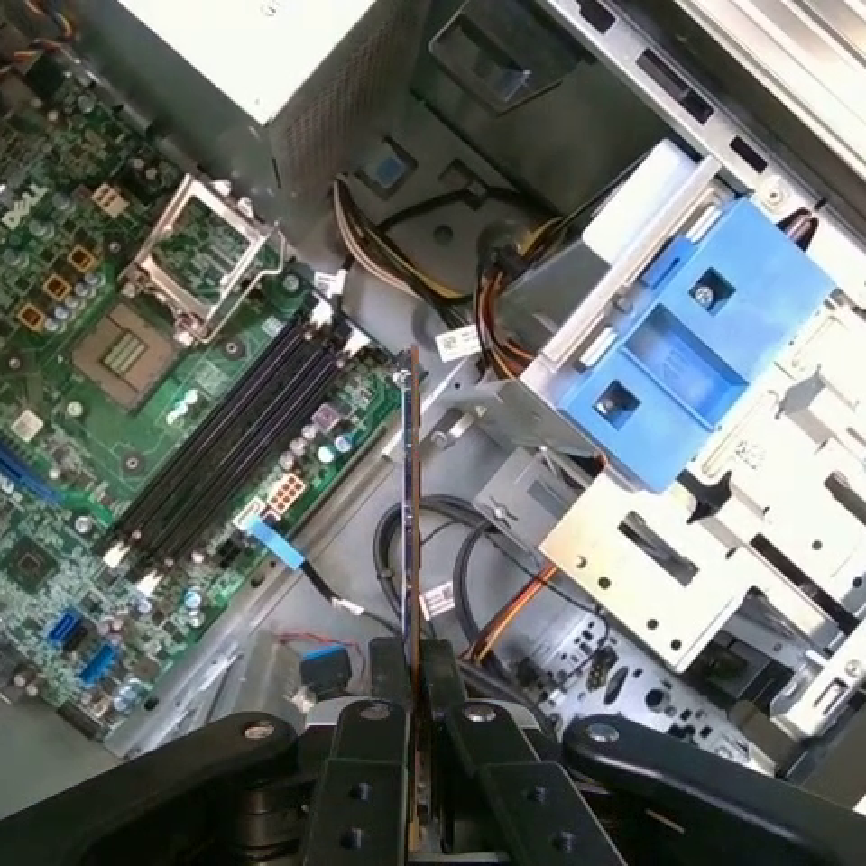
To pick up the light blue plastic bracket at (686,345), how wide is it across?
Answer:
roughly 4.2 cm
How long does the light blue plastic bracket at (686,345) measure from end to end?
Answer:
roughly 8.3 cm
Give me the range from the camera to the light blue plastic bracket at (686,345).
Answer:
roughly 21.3 cm
